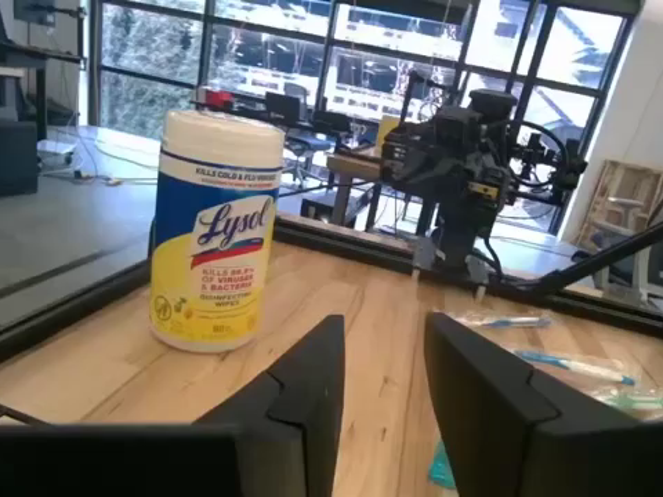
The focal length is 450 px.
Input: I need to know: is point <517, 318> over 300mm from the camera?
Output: Yes.
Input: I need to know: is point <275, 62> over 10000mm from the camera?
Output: No.
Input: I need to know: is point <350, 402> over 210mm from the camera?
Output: Yes.
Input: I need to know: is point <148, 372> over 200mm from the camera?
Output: Yes.
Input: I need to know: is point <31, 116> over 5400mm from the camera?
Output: No.
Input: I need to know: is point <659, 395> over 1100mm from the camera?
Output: No.
